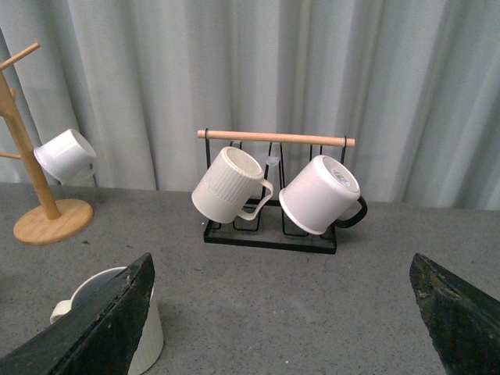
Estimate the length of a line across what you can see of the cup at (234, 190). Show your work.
True span: about 11.5 cm
Endpoints: (214, 221), (255, 160)
Span in the image = sqrt((255 - 214)^2 + (221 - 160)^2) = 73 px
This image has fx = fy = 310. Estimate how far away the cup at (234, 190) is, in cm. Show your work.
Distance from the camera = focal length * true span / span in the image = 310 * 11.5 / 73 = 48.8 cm
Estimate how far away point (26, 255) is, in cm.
51.1
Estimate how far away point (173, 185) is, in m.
0.699
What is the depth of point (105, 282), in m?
0.342
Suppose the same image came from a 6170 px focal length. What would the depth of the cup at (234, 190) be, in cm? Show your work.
Distance from the camera = focal length * true span / span in the image = 6170 * 11.5 / 73 = 972.0 cm
